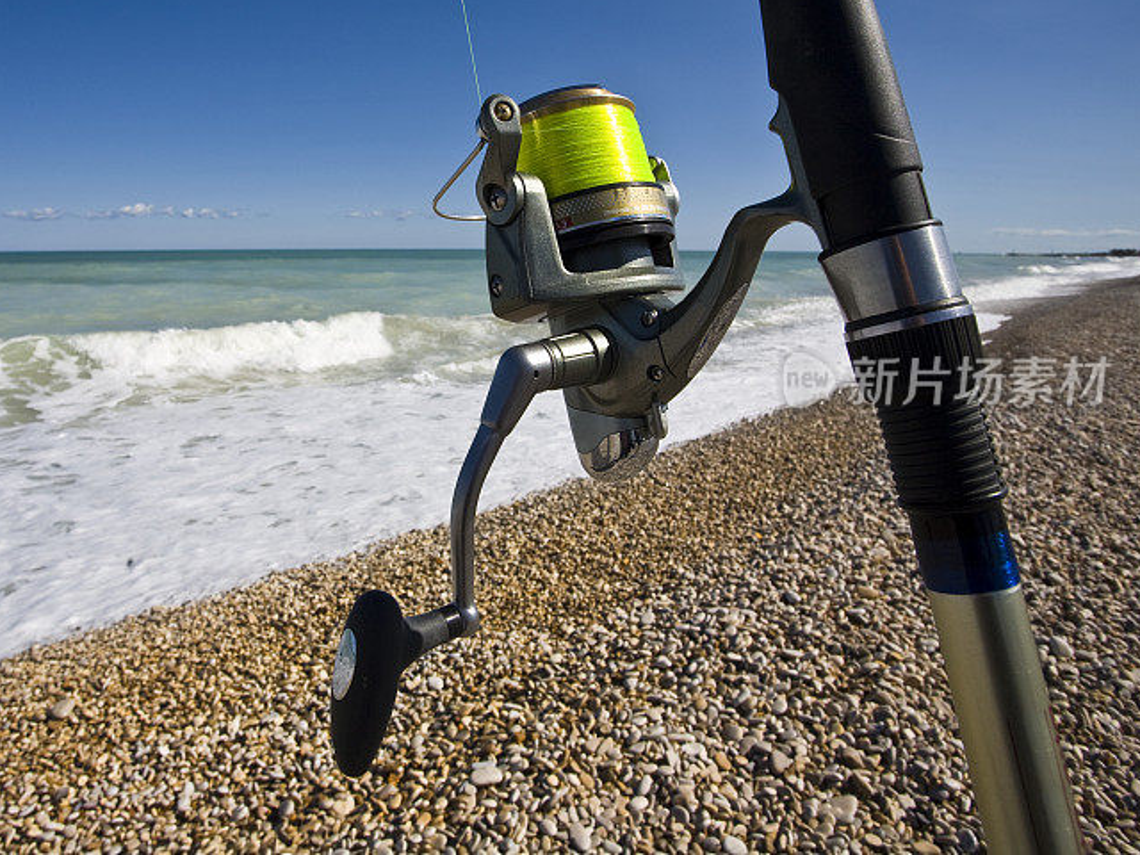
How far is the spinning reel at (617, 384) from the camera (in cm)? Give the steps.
Opposite edges: (544, 93), (362, 773)
Real span ≈ 34.2 cm
Span in pixels = √((544 - 362)² + (773 - 93)²) = 704 px
Focal length ≈ 730 px
Depth = focal length × real span / span in pixels = 730 × 34.2 / 704 = 35.5 cm
